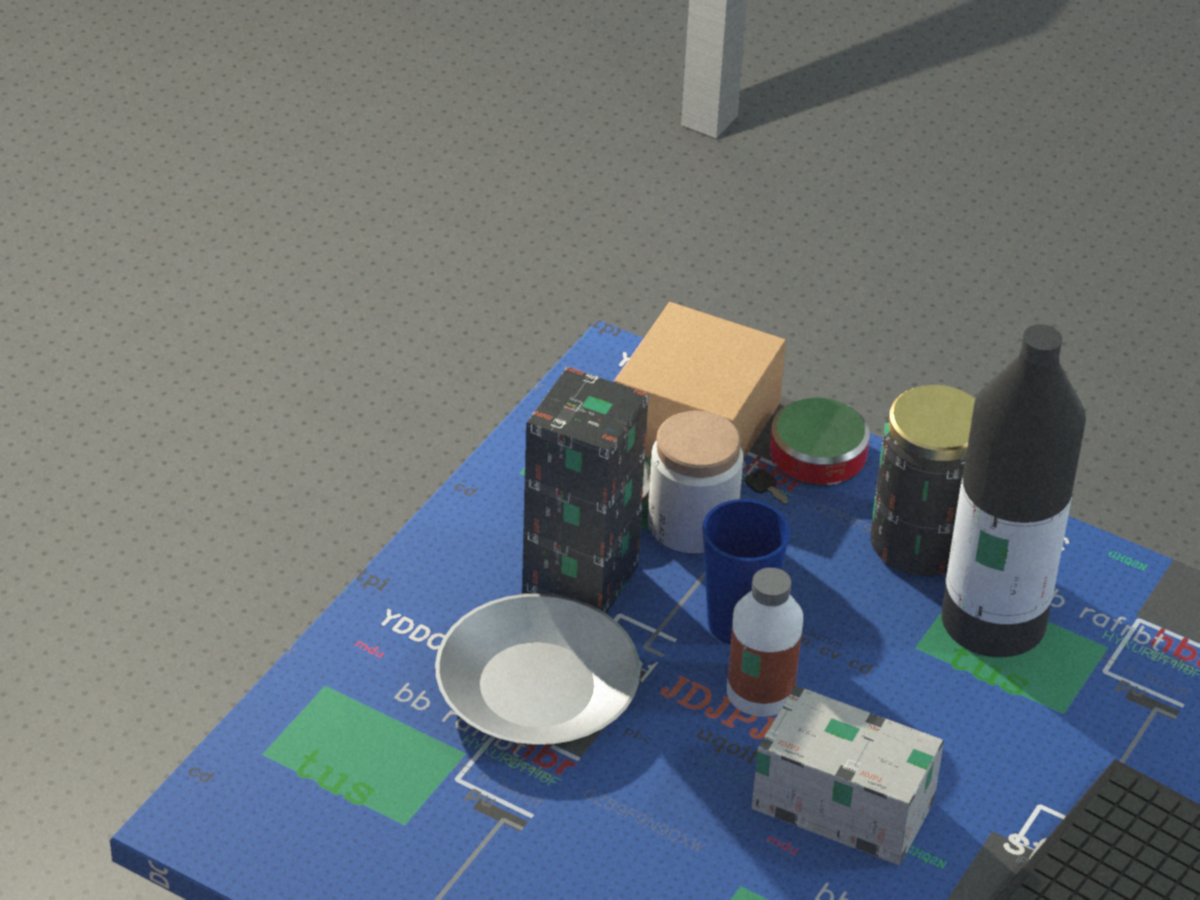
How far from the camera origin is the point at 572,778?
2.483m

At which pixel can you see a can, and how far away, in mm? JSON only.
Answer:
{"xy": [819, 442], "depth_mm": 2726}

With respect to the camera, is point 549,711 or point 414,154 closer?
point 549,711

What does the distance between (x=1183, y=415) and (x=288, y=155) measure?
123.3 centimetres

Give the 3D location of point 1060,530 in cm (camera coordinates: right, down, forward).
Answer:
(36.7, 6.4, 251.8)

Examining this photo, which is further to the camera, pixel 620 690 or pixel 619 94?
pixel 619 94

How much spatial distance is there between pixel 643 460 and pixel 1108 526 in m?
1.318

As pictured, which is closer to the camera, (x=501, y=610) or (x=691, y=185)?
(x=501, y=610)

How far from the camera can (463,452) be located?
3.811 m

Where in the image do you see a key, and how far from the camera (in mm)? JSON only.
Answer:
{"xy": [764, 484], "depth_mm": 2731}

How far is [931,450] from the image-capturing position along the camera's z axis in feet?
8.398

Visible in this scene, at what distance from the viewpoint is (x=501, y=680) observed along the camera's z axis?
255.1 cm

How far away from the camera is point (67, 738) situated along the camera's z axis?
345.6 centimetres

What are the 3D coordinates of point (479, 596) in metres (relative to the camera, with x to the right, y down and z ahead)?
(-0.100, 0.122, 2.625)

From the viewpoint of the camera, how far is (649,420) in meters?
2.725

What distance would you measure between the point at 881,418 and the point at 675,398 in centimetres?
121.5

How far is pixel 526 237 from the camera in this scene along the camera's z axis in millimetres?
4114

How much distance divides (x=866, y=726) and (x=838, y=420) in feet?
1.288

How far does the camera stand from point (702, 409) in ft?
8.828
